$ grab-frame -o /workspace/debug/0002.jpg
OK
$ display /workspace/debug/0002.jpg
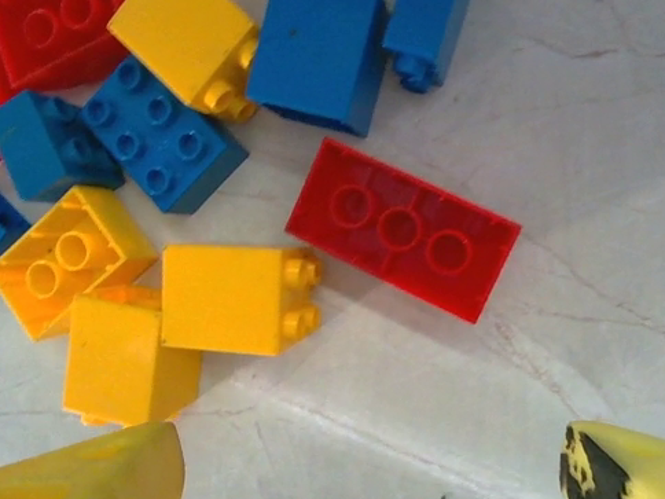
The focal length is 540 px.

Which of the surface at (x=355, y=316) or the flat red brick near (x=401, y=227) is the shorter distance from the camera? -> flat red brick near (x=401, y=227)
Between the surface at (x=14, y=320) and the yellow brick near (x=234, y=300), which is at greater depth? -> surface at (x=14, y=320)
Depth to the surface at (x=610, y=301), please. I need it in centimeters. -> 16.4
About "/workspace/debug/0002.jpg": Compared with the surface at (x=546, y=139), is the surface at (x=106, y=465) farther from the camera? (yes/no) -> no
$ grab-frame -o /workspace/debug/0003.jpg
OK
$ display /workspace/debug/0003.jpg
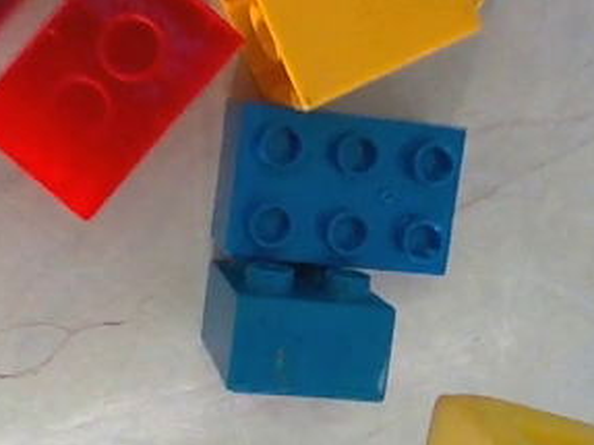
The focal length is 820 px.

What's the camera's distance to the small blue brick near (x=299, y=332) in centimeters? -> 16.3
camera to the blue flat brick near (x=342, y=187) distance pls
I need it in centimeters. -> 17.2
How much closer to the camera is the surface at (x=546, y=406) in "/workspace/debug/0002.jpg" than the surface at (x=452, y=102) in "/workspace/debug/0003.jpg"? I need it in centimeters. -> 2.6
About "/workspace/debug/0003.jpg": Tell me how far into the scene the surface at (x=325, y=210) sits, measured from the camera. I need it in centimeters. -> 17.2
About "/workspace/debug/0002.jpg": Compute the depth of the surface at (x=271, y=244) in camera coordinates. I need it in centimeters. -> 19.2
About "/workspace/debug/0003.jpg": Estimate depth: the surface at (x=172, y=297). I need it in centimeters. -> 18.7
